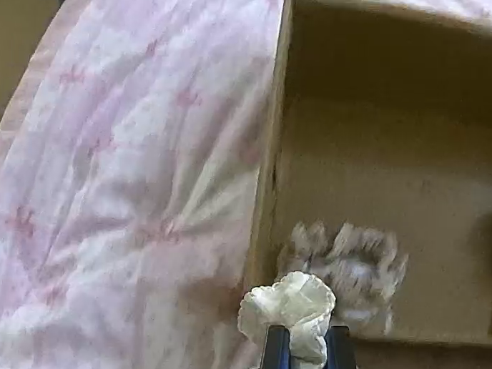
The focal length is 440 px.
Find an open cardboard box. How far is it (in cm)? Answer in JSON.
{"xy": [455, 22], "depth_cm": 23.8}
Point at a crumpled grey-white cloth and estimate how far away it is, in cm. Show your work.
Location: (355, 262)
Edges: (278, 258), (397, 288)
Span in pixels = √((397 − 278)² + (288 − 258)²) = 123 px
True span ≈ 7.8 cm
Depth = focal length × true span / span in pixels = 440 × 7.8 / 123 = 27.9 cm
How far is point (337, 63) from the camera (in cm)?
28.8
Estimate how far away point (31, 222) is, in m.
0.286
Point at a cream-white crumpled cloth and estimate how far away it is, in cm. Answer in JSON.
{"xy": [290, 304], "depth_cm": 12.5}
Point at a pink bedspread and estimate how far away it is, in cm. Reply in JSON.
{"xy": [140, 136], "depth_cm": 33.2}
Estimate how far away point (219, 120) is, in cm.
35.9
